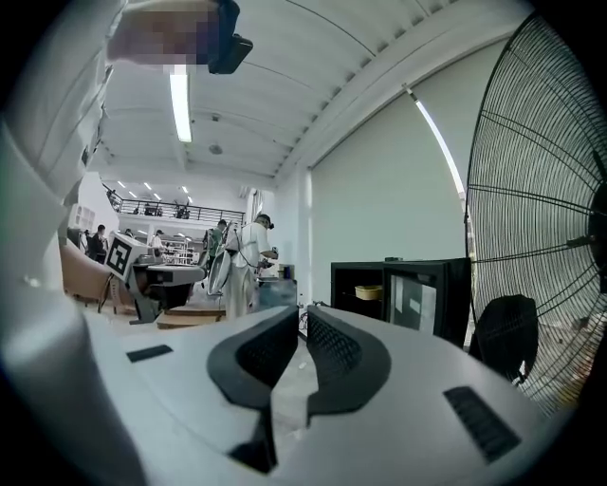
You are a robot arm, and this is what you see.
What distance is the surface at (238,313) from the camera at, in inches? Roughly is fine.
The camera is 55 in from the surface at (238,313).
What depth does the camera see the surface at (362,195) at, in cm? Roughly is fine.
I'd estimate 131 cm.
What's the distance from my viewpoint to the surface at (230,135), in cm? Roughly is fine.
Estimated at 175 cm.
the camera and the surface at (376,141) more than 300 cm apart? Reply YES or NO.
NO
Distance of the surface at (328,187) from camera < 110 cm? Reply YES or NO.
NO
